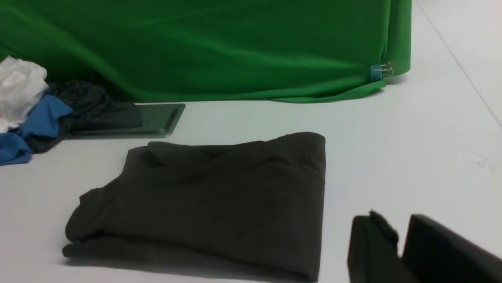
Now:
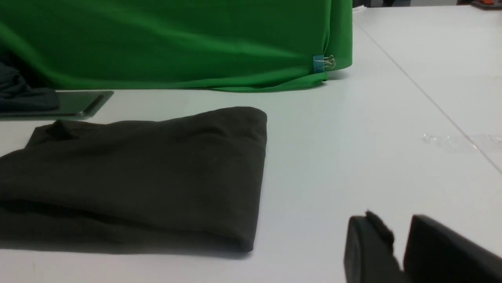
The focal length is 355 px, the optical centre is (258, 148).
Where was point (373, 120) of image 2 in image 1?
[429, 138]
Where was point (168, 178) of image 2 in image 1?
[244, 211]
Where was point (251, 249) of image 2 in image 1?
[316, 282]
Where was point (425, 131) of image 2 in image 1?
[482, 153]
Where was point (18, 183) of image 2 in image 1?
[130, 219]
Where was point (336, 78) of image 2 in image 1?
[394, 82]
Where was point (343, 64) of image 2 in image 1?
[401, 70]
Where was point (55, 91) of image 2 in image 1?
[135, 104]
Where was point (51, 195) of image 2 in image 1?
[157, 232]
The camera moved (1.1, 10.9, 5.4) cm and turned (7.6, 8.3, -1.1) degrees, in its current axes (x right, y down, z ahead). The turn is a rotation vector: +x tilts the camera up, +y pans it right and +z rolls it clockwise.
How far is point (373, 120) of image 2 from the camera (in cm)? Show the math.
Match in image 1: (429, 138)
Lens distortion: small
Corrected for the turn = (429, 138) rotated by (-7.6, -8.3, 1.1) degrees = (370, 187)
Parallax in y = 187 − 120 = 67 px
Pixels from centre = 187 − 148 = 39 px
Depth = (focal length × move down − pixels from centre × move ahead) / parallax = (355 × 10.9 − 39 × 5.4) / 67 = (3869.5 − 210.6) / 67 = 3658.9 / 67 = 54.6 cm
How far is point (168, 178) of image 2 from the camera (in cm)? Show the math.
Match in image 1: (244, 211)
Lens distortion: small
Corrected for the turn = (244, 211) rotated by (-7.6, -8.3, 1.1) degrees = (189, 262)
Parallax in y = 262 − 178 = 84 px
Pixels from centre = 262 − 148 = 114 px
Depth = (focal length × move down − pixels from centre × move ahead) / parallax = (355 × 10.9 − 114 × 5.4) / 84 = (3869.5 − 615.6) / 84 = 3253.9 / 84 = 38.7 cm
